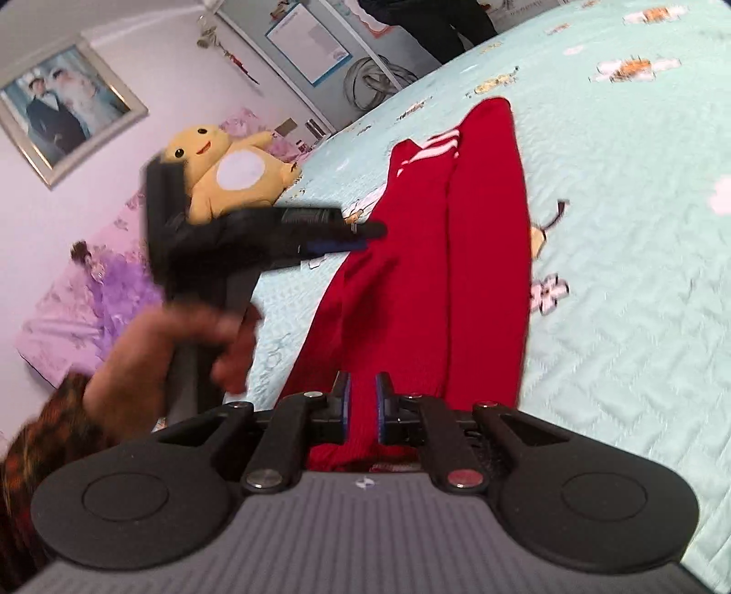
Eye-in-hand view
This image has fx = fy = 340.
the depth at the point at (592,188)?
22.2 cm.

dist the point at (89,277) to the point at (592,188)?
148.9 cm.

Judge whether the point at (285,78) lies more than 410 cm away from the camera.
No.

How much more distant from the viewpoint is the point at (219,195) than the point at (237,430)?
121.2 cm.

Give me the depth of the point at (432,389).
19.7 cm.

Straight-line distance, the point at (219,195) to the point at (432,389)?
136.3 cm.

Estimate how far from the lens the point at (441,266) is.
26.3 cm.

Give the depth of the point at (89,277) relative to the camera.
100.5 cm.

